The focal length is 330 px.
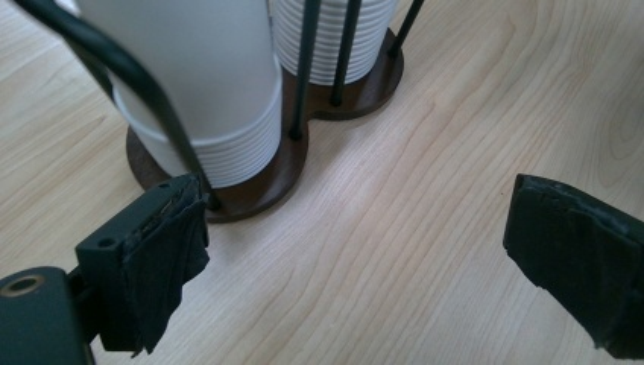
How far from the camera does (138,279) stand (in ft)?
0.213

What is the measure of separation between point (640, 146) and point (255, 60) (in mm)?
296

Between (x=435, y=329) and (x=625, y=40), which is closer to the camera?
(x=435, y=329)

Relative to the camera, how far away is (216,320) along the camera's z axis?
16.8cm

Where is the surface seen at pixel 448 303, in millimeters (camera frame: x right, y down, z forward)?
(72, 68, 186)

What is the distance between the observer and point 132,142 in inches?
7.62

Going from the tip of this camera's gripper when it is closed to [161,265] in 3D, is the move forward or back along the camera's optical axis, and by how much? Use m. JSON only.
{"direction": "back", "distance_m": 0.041}

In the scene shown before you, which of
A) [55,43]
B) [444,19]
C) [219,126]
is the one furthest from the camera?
[444,19]

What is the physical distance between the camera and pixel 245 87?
131 mm

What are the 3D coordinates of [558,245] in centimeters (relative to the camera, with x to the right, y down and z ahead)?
(5.2, 1.4, 7.3)

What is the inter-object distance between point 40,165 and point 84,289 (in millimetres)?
179

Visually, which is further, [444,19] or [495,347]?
[444,19]

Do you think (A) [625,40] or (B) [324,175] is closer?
(B) [324,175]

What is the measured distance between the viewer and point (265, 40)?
13.0 cm

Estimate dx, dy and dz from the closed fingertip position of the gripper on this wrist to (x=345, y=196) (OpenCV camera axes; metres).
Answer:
(0.005, 0.001, 0.091)

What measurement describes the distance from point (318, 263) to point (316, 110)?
0.098 meters

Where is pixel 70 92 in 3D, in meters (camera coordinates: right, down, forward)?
(-0.164, -0.059, 0.213)

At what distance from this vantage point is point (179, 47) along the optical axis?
10.3 centimetres

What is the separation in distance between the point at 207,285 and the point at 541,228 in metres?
0.156

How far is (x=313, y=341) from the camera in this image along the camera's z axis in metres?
0.170

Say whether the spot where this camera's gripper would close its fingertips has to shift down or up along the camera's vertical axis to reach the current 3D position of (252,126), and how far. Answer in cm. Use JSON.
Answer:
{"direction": "up", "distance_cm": 3.3}

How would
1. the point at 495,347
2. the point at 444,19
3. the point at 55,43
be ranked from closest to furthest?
the point at 495,347, the point at 55,43, the point at 444,19

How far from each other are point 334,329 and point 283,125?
0.399ft

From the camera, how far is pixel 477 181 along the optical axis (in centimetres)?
22.1

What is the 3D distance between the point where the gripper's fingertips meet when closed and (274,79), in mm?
74

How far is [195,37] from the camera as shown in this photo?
0.337ft

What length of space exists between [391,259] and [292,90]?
124 millimetres
